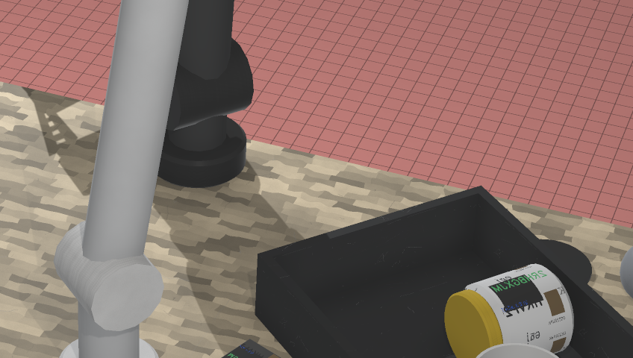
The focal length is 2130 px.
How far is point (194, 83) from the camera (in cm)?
220.7
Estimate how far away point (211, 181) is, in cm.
226.4
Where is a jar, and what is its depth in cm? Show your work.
Position in the image: (510, 312)
Opposite edges: (444, 314), (572, 307)
Size in the image = sqrt((572 - 444)**2 + (314 - 307)**2) = 128 px
Physical size ~ 12.1 cm
Depth = focal length * physical size / size in the image = 2130 * 12.1 / 128 = 201.4 cm
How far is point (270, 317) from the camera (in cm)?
206.7
